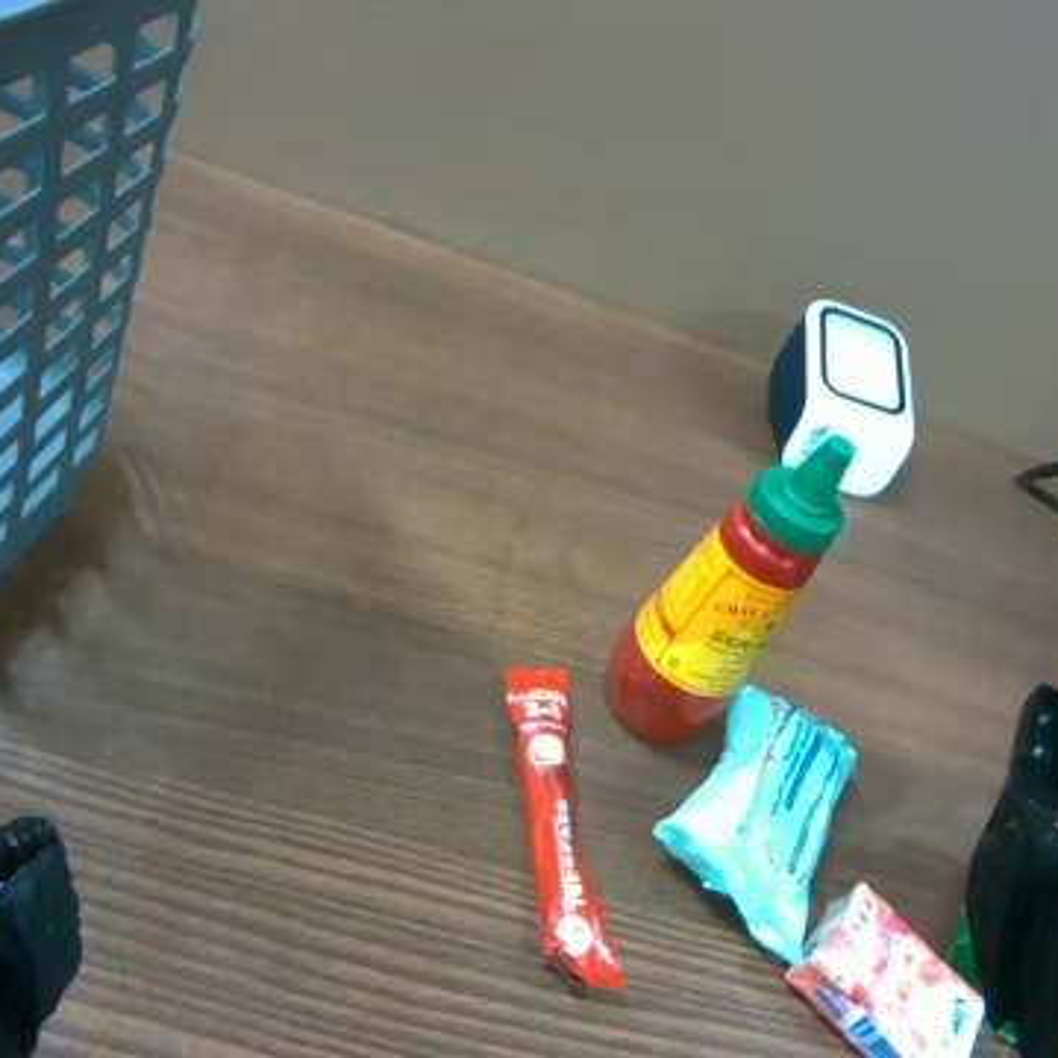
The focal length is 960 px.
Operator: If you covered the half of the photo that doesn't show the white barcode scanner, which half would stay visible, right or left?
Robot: right
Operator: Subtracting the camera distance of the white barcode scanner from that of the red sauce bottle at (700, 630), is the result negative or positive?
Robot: negative
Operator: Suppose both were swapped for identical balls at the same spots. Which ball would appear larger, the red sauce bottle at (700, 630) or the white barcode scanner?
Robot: the red sauce bottle
